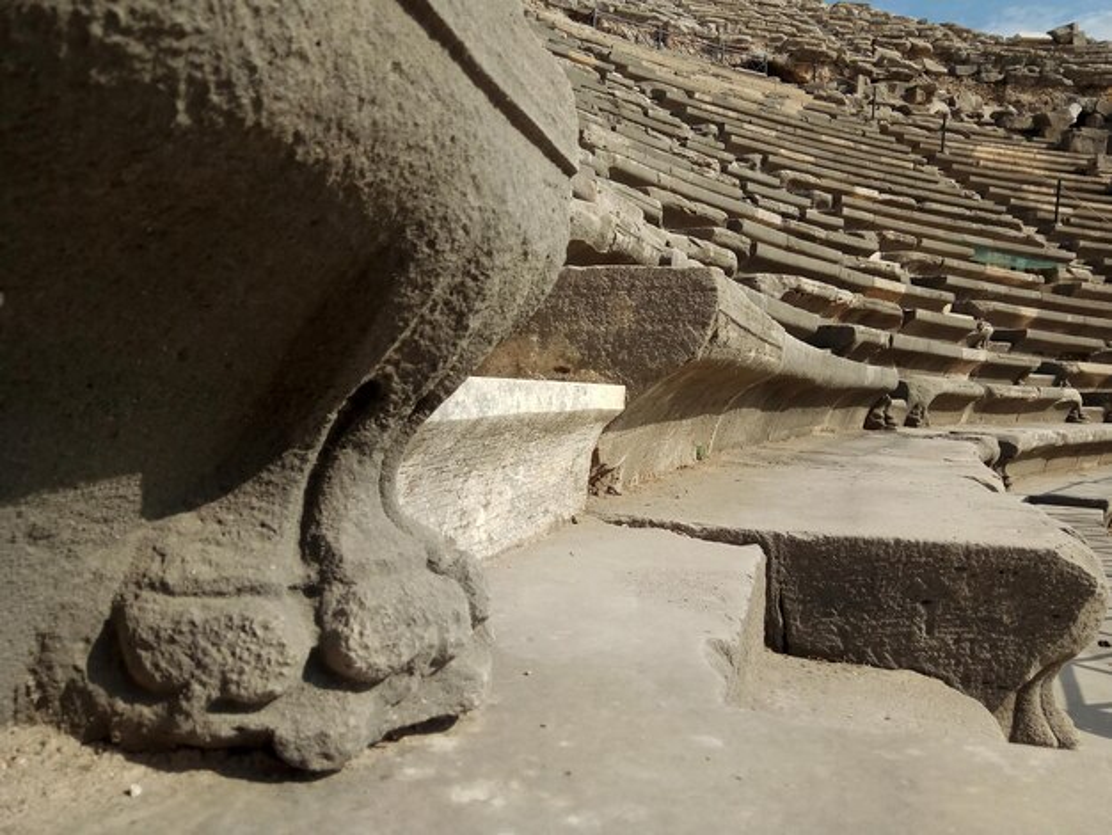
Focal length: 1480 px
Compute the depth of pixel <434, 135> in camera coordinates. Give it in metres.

Close to 2.295 m.

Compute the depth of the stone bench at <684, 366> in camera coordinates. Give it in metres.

Close to 3.901 m.

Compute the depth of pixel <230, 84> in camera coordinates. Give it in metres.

Close to 2.115 m.

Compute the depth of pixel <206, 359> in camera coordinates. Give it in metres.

Close to 2.325 m.

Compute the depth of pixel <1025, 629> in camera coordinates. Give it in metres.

Close to 3.416 m.

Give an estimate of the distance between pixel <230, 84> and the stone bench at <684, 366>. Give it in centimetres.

About 198.8 cm, straight-line.

